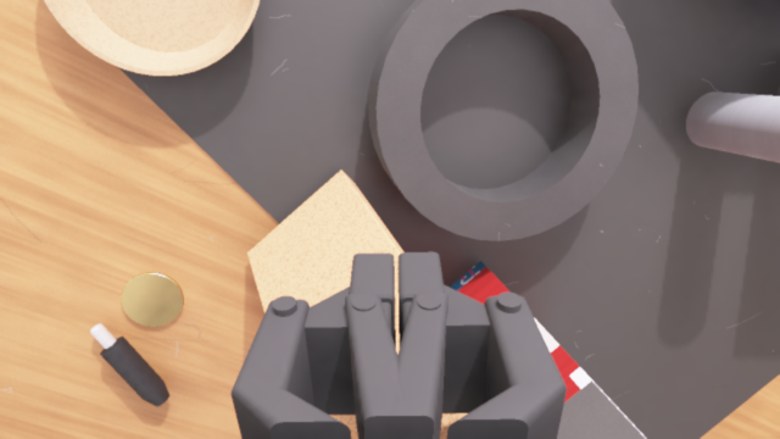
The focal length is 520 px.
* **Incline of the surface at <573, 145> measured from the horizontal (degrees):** 90
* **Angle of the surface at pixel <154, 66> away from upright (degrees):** 22
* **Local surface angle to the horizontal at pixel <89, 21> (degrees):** 59
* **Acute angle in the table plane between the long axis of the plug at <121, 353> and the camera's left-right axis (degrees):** 60
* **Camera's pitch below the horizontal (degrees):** 70
